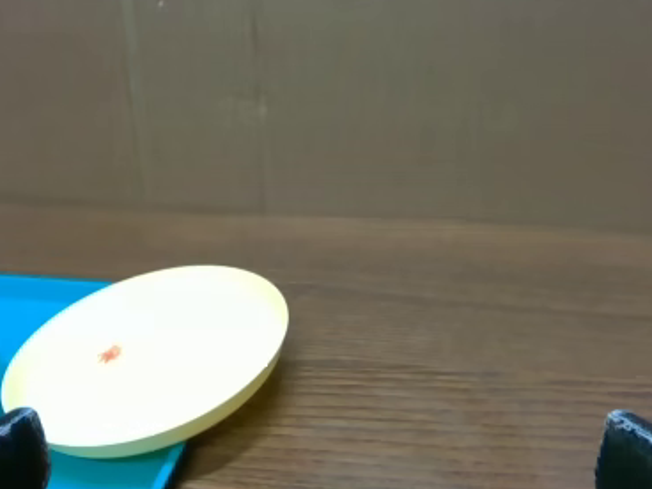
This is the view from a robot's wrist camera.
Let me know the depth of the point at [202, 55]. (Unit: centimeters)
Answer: 59.4 centimeters
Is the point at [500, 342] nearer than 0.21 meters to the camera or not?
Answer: Nope
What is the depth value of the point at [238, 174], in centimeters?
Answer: 64.3 centimeters
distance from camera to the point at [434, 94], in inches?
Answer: 22.4 inches
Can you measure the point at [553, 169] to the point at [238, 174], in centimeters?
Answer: 33.4 centimeters
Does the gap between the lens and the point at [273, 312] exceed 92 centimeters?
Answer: Nope
